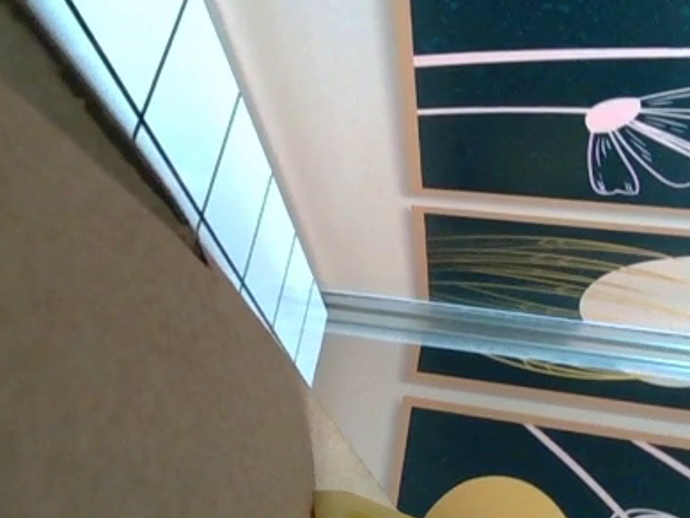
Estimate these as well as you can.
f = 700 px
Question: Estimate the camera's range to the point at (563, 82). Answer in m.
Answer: about 0.48 m

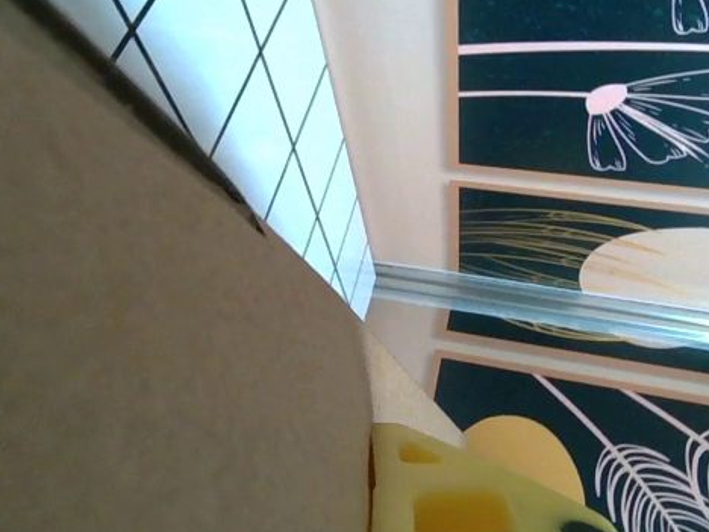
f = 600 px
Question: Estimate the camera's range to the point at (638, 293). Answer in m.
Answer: about 0.82 m

